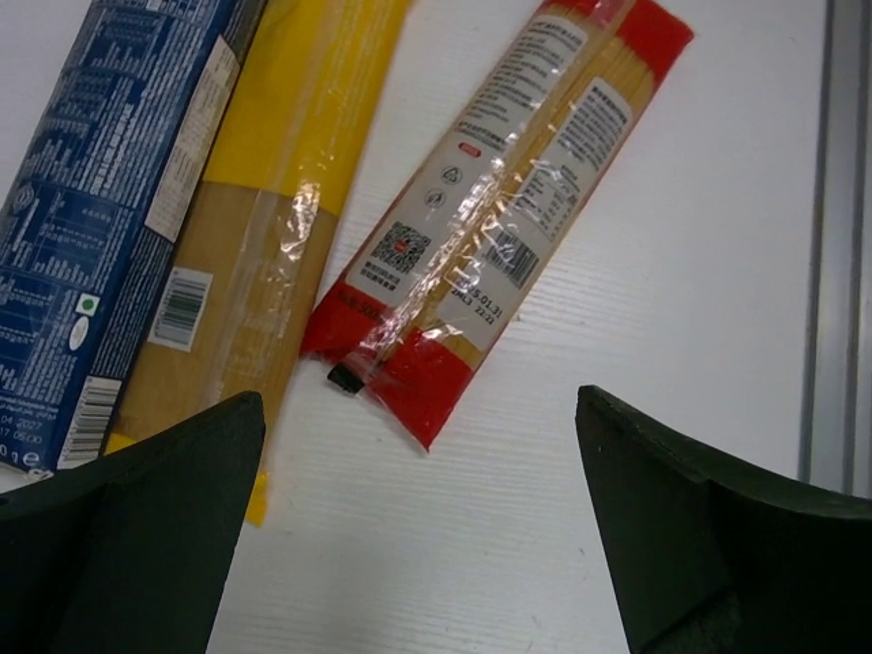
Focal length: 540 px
How far does the hand need to go straight ahead to be even with the long dark blue pasta box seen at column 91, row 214? Report lengths in cm.
10.3 centimetres more.

Left or right: where is the long dark blue pasta box relative to the jaws?
left

